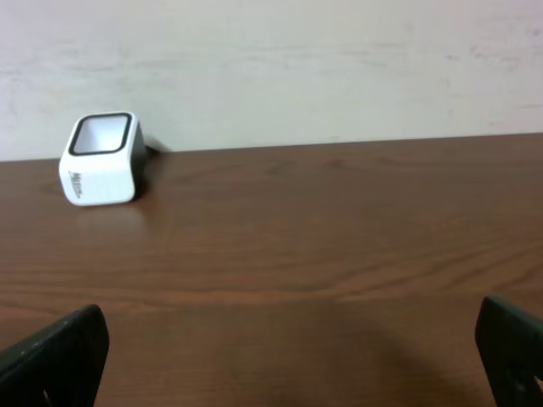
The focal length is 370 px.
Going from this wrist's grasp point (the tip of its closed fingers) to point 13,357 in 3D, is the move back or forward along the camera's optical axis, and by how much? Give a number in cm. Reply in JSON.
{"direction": "back", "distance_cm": 2.5}

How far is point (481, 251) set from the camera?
1.186ft

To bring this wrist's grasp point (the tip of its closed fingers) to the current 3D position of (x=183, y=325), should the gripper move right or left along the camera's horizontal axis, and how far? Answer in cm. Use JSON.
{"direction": "left", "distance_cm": 7.6}

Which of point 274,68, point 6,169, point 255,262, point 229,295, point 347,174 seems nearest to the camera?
point 229,295

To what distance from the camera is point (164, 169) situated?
563 mm

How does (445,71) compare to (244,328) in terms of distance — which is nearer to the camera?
(244,328)

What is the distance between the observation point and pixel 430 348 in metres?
0.271

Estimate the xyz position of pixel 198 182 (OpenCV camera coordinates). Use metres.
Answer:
(-0.102, -0.029, 0.518)

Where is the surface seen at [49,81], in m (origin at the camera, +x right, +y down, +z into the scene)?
(-0.332, -0.182, 0.556)

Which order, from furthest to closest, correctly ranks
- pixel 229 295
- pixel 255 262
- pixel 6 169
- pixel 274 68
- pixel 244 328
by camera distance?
1. pixel 6 169
2. pixel 274 68
3. pixel 255 262
4. pixel 229 295
5. pixel 244 328

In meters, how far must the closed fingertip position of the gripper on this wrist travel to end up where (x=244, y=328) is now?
0.217

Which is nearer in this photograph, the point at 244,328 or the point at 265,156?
the point at 244,328

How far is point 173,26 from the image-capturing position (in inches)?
20.43

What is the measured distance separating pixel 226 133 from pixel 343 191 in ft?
0.766

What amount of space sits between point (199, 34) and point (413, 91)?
338 mm

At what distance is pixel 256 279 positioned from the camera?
13.64 inches

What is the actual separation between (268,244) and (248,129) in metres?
0.269

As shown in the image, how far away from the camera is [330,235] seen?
0.398m

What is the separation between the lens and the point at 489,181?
478mm

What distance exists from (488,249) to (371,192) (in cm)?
15.3

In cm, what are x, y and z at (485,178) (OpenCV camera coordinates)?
(29.2, -3.5, 48.7)

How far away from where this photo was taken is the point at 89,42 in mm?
528

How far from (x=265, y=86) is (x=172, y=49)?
144mm

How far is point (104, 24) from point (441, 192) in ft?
1.680

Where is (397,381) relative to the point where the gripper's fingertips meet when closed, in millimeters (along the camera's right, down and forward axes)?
(85, 90, 157)

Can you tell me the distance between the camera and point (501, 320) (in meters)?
0.083

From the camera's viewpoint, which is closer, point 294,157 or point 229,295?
point 229,295
